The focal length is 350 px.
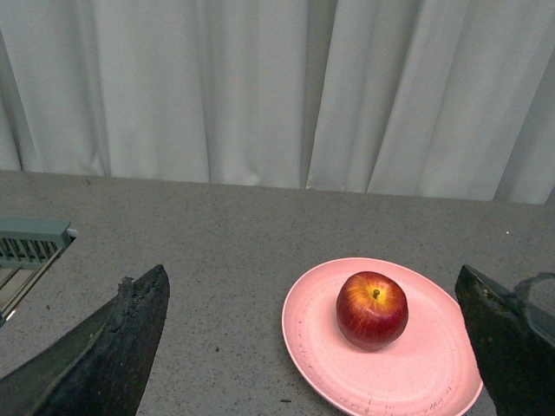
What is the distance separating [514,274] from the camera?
53.4 cm

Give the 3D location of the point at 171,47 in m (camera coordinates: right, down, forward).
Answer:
(-0.177, -0.279, 0.577)

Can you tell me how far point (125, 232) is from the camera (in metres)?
0.57

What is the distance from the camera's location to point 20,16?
1.839 ft

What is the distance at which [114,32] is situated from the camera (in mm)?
572

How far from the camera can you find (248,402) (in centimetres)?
34.5

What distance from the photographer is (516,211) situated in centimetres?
69.7

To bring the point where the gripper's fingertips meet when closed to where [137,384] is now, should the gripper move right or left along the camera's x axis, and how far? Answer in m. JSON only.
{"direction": "left", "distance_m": 0.044}

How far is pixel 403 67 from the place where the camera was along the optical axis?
0.57m

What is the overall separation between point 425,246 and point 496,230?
0.17m

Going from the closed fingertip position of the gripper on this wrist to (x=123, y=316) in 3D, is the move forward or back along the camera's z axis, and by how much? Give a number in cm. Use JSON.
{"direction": "back", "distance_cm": 2.7}

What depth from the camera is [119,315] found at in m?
0.07

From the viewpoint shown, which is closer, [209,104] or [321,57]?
[321,57]

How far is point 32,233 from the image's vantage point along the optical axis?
0.56m

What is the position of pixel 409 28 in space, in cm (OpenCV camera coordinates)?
(21.5, -30.0, 55.5)

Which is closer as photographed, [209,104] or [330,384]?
[330,384]

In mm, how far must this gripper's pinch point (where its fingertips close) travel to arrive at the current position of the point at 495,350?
49

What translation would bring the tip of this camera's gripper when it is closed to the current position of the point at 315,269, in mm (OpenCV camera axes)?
(41, 58, 366)

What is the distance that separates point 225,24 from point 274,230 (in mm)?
349

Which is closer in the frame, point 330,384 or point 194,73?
point 330,384

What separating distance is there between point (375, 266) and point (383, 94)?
31.6 centimetres

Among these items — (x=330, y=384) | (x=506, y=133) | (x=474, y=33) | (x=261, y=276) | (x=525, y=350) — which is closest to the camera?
(x=525, y=350)

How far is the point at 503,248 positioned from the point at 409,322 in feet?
0.93

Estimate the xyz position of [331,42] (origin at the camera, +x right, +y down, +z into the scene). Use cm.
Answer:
(8.8, -27.4, 55.0)

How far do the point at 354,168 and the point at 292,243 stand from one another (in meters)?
0.23

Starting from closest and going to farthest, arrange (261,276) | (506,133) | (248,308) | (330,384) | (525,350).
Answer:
(525,350) → (330,384) → (248,308) → (261,276) → (506,133)

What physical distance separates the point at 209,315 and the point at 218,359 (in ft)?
0.21
